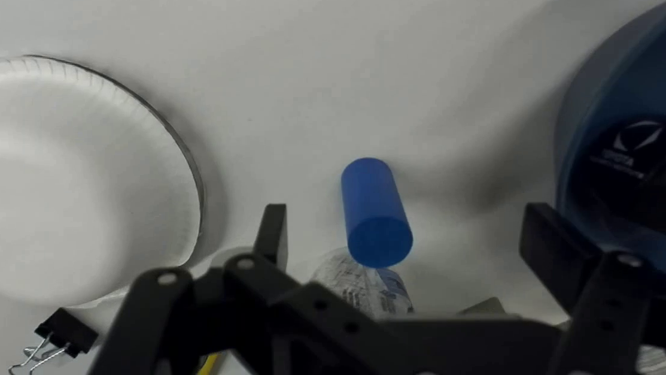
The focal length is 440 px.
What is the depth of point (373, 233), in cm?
19.2
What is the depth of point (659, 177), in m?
0.195
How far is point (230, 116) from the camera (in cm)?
23.1
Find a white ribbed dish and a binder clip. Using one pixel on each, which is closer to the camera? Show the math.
White ribbed dish: pixel (70, 194), depth ≈ 20.0 cm
Binder clip: pixel (67, 336), depth ≈ 28.8 cm
Compare the depths: 20.0 < 28.8
Closer to the camera: white ribbed dish
